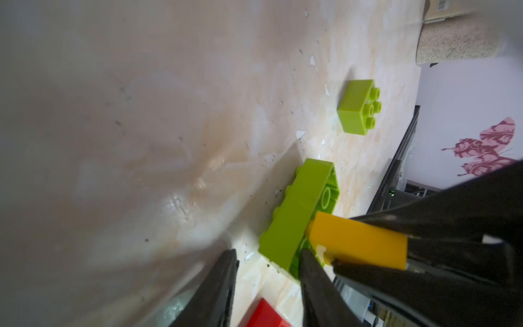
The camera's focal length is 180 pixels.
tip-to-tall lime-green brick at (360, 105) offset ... Right by 2.9 in, up by 2.3 in, forward by 3.2 in
